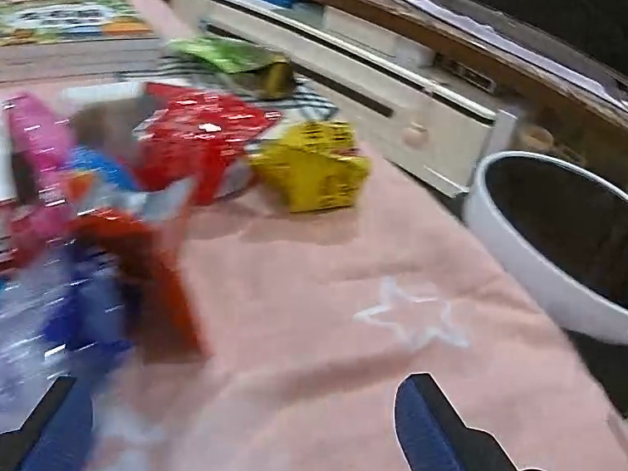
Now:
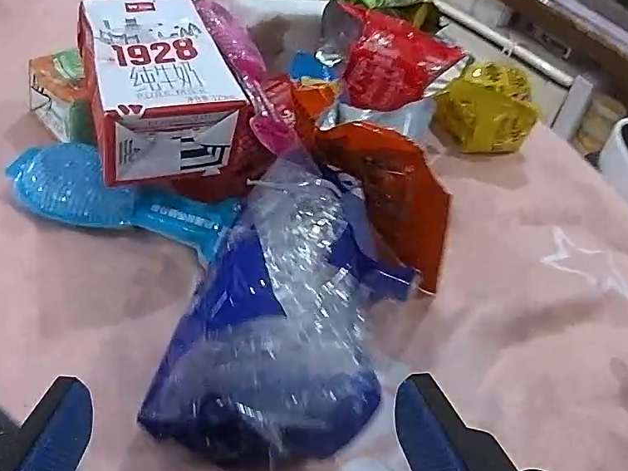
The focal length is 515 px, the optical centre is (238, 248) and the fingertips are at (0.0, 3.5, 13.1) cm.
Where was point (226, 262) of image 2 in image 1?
out of view
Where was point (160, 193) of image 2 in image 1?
out of view
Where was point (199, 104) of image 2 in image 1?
out of view
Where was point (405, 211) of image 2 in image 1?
[155, 285]
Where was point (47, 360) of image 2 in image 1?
out of view
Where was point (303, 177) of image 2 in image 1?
[53, 263]
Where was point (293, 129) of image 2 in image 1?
[65, 217]
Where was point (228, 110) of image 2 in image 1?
out of view
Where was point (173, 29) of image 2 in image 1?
out of view
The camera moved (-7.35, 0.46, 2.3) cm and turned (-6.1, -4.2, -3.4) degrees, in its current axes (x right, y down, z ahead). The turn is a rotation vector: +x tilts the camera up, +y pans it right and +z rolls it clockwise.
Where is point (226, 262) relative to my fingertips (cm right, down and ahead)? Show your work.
Same point in image 1: out of view, so can't triangulate
Depth by eye: about 12.9 cm
Right of the camera = (x - centre x) * depth / focal length = (226 - 238) * 12.9 / 515 = -0.3 cm
Down from the camera = (y - centre y) * depth / focal length = (262 - 248) * 12.9 / 515 = 0.4 cm
From the fingertips = (right, down, depth) - fingertips = (-0.3, 0.4, 12.9) - (0.0, 3.5, 13.1) = (-0.3, -3.1, -0.2) cm
Is that point where the fingertips would close? no
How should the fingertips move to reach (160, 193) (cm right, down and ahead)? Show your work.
Same point in image 1: out of view, so can't triangulate
Depth by eye: about 19.3 cm
Right of the camera = (x - centre x) * depth / focal length = (160 - 238) * 19.3 / 515 = -2.9 cm
Down from the camera = (y - centre y) * depth / focal length = (193 - 248) * 19.3 / 515 = -2.1 cm
From the fingertips = (right, down, depth) - fingertips = (-2.9, -2.1, 19.3) - (0.0, 3.5, 13.1) = (-2.9, -5.6, 6.2) cm
Is that point where the fingertips would close? no
